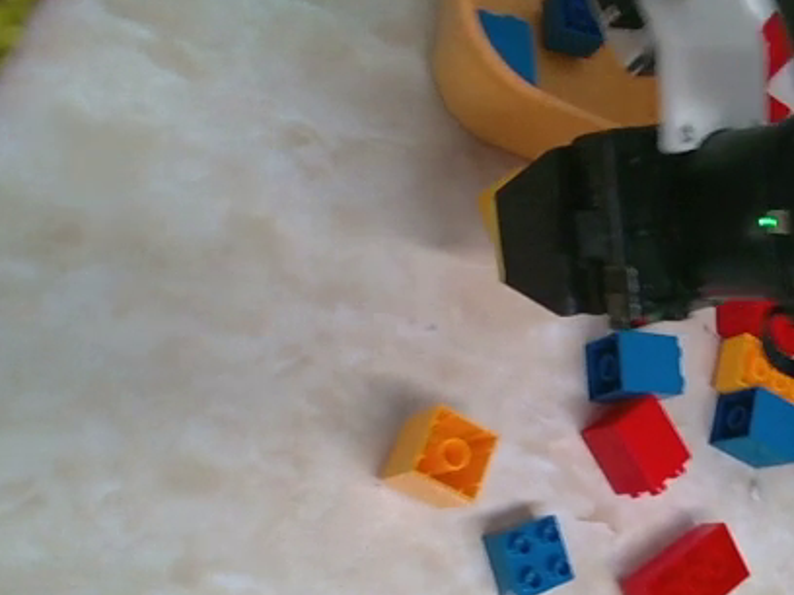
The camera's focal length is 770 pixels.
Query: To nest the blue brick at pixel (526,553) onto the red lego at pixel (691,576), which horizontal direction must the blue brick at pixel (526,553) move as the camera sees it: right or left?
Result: right
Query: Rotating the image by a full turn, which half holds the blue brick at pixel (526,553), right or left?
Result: right
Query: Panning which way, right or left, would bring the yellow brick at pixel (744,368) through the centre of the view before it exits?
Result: right
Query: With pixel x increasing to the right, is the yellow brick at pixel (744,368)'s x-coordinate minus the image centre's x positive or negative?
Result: positive
